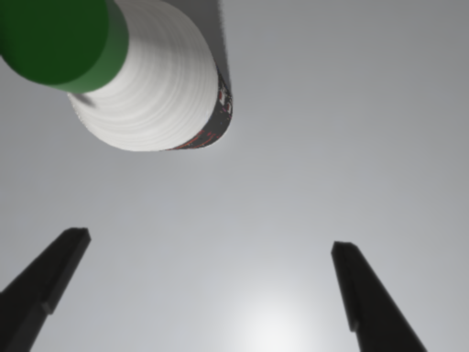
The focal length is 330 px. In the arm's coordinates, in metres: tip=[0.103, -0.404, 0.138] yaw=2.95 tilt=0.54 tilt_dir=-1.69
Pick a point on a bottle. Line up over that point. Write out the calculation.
Bottle: at (149, 80)
Spot straight below the gripper: (240, 175)
Gap right in the image ≈ -0.026 m
Gap up in the image ≈ 0.046 m
Image right, in the arm's axes = (cos(yaw), sin(yaw)) = (cos(2.95), sin(2.95)) = (-0.982, 0.190)
Image up, in the arm's axes = (-sin(yaw), cos(yaw)) = (-0.190, -0.982)
Move = gap right · image right + gap up · image up = -0.026 · (-0.982, 0.190) + 0.046 · (-0.190, -0.982) = (0.017, -0.050) m
New position = tip + move = (0.103, -0.404) + (0.017, -0.050) = (0.120, -0.454) m
Length of the move = √(0.017² + (-0.050)²) = 0.053 m
Lined up before moving (within 0.02 m)? 0.053 ≥ 0.02, so no
